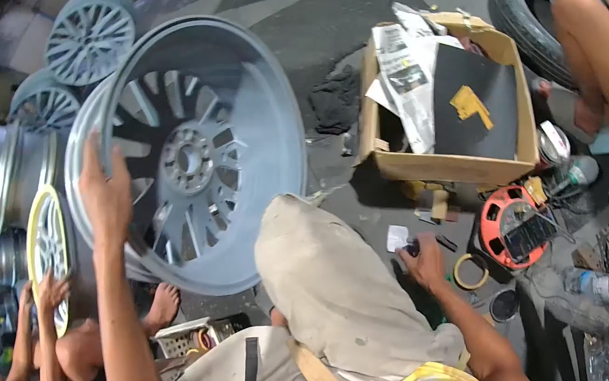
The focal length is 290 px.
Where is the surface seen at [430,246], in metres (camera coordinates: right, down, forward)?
(0.271, 0.118, 0.564)

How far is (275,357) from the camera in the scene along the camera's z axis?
0.42 m

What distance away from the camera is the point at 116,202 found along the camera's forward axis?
272mm

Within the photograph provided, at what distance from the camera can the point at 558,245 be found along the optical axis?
55.4cm

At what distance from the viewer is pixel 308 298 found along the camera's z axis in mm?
278

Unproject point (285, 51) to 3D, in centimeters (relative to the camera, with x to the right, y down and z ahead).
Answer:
(-8.0, -48.1, 89.7)

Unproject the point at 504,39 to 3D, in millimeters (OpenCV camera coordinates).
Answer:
(463, -404, 502)

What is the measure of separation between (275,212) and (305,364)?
0.22 metres

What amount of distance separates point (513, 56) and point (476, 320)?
23.89 inches

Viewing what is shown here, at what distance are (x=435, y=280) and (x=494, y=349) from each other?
0.21m

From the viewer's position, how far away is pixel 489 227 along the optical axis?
1.824ft

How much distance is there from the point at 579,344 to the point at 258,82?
1.00 m

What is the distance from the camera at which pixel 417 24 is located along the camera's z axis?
21.02 inches

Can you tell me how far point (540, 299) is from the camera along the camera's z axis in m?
0.48

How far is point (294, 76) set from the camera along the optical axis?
2.881ft

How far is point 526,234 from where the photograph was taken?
19.99 inches

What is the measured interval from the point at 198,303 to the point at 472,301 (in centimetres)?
85.6
